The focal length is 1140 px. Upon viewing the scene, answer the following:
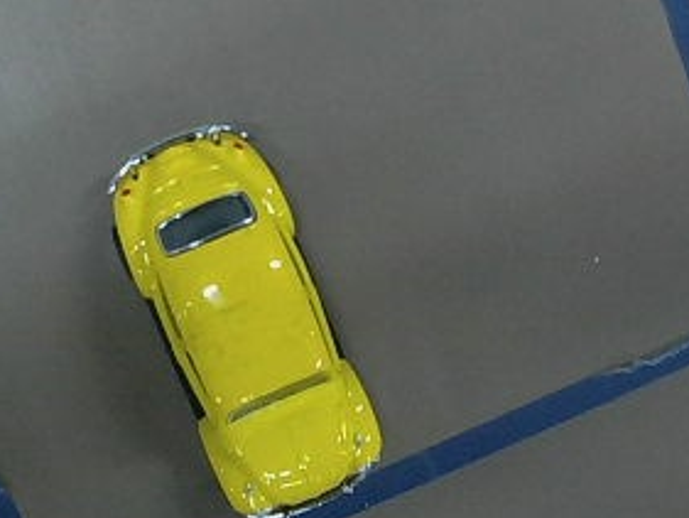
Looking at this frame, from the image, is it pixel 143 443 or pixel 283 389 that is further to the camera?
pixel 143 443

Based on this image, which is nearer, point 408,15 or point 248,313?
point 248,313

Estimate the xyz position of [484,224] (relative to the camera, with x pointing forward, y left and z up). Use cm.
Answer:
(34.1, -4.1, 1.0)

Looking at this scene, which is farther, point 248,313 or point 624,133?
point 624,133

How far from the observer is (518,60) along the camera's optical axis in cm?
33.8

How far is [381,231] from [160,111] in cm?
7.3

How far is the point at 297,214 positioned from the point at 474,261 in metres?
0.06

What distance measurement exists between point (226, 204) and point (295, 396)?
5.5 cm

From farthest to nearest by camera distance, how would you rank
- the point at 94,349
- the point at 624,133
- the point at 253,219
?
the point at 624,133
the point at 94,349
the point at 253,219

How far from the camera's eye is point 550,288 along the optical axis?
13.67 inches

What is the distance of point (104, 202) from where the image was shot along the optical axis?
0.32 metres

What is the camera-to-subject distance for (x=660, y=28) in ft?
1.13

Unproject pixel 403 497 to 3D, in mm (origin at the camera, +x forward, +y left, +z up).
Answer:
(347, -18, -72)

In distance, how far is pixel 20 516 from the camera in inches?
12.81

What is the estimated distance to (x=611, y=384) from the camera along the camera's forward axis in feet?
1.16

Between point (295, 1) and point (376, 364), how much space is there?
108mm

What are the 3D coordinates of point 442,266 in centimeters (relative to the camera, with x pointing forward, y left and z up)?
(34.1, -2.9, -0.2)

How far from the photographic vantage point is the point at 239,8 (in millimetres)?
321

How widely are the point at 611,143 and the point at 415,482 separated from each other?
0.382 feet

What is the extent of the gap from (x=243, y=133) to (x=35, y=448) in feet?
0.36

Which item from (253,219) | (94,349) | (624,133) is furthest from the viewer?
(624,133)

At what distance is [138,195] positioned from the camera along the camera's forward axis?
11.88 inches

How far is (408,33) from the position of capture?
1.085ft
